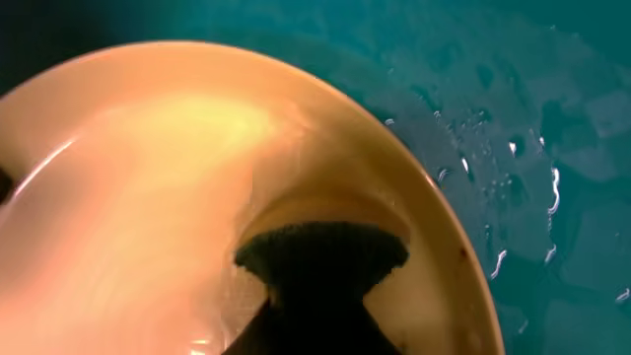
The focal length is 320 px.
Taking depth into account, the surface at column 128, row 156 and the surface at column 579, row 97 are 14.9 centimeters apart.
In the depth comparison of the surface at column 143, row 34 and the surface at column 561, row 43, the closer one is the surface at column 561, row 43.
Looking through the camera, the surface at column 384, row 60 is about 10.7 centimeters away.
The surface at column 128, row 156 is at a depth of 11.3 centimeters.
